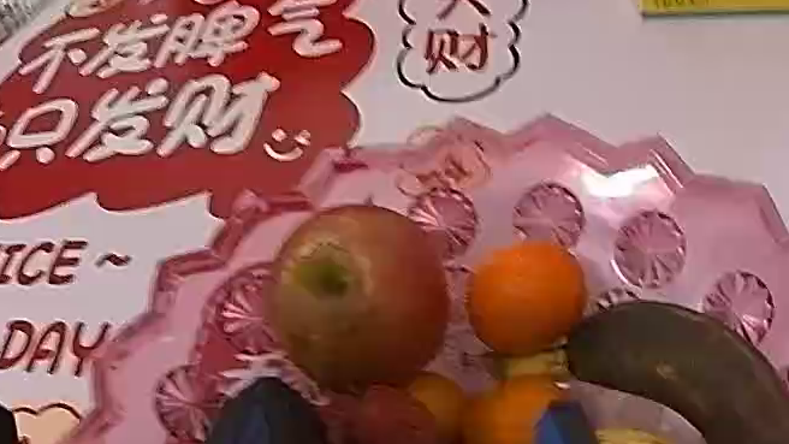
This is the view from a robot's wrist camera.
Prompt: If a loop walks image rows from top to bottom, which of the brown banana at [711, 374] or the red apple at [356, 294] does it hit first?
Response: the red apple

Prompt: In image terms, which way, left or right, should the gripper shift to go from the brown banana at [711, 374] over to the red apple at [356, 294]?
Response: left

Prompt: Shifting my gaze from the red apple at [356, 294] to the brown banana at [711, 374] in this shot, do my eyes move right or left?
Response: right

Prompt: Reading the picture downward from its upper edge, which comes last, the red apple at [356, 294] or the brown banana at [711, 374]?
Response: the brown banana

